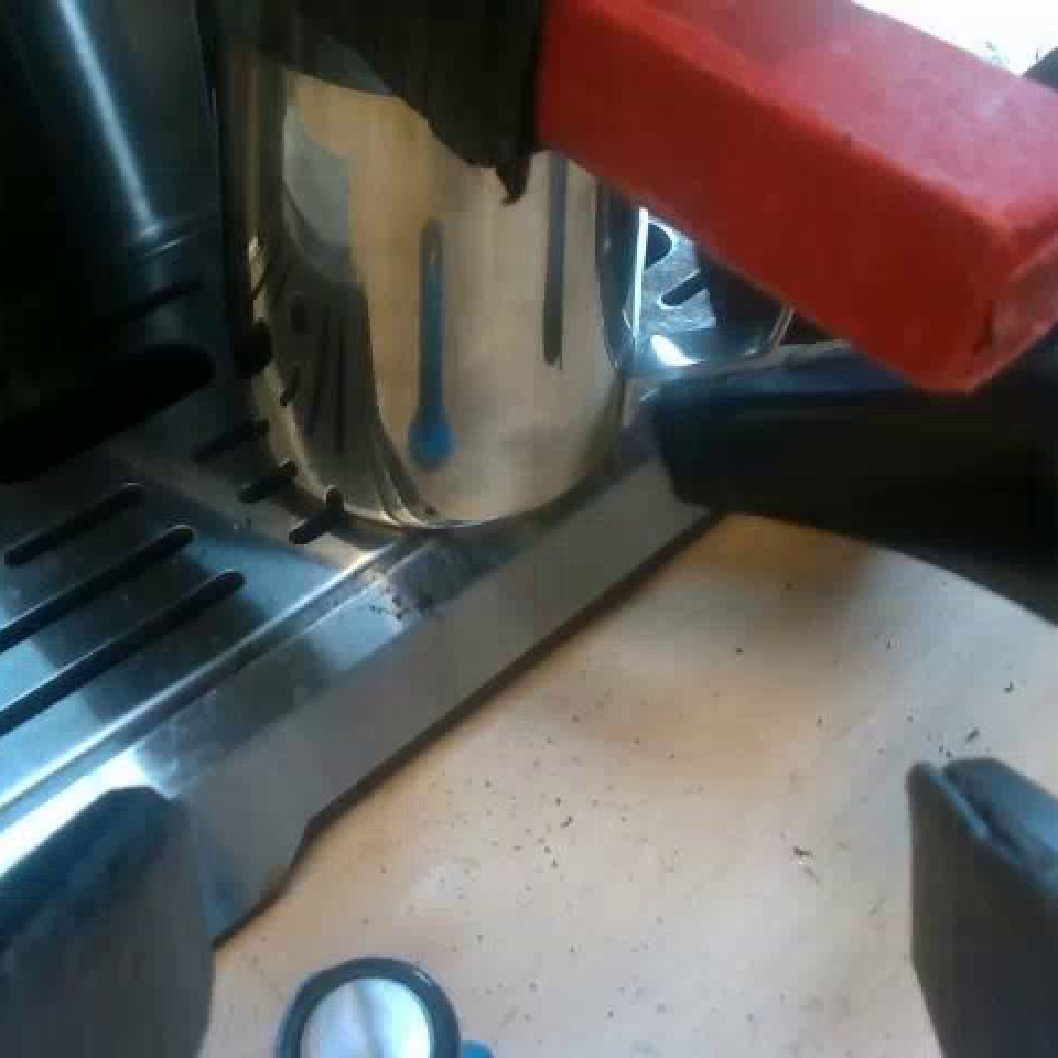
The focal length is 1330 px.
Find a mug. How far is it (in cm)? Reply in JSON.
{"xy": [455, 331], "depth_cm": 22.0}
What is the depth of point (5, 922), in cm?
9.1
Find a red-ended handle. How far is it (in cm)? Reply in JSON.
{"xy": [829, 177], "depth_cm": 10.1}
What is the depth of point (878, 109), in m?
0.10
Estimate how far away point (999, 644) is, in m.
0.32
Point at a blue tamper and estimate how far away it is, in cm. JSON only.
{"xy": [366, 1019], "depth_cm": 18.2}
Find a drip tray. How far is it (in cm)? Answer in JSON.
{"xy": [36, 640], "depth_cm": 23.6}
